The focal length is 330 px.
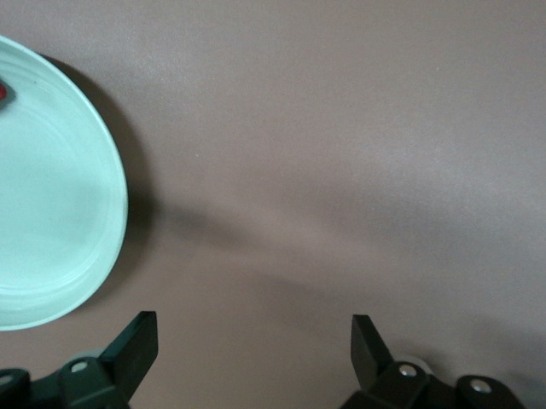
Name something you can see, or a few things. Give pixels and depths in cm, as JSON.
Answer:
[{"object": "plate", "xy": [52, 214], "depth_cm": 23.6}]

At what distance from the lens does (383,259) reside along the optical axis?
0.255 metres

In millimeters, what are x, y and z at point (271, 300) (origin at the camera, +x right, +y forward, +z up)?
(-3, 260, -73)

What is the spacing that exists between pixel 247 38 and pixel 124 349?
19.5 cm

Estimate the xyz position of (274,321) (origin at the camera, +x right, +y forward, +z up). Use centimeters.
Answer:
(-0.1, 26.4, -9.1)

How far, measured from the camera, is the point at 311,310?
0.862ft

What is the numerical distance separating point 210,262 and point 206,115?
0.108 meters

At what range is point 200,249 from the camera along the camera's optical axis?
249 mm

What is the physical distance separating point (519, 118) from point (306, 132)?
15.3 cm

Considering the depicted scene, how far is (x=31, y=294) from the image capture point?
24.4 cm

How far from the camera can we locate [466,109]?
232mm

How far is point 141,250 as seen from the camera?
0.248 metres

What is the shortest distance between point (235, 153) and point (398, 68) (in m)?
0.127

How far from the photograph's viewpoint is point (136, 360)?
12.8cm

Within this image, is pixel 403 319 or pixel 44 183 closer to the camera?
pixel 44 183

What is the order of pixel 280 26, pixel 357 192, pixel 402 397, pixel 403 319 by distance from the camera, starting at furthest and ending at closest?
pixel 403 319 > pixel 357 192 > pixel 280 26 > pixel 402 397

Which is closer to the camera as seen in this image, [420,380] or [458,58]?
[420,380]

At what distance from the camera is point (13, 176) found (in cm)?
23.1
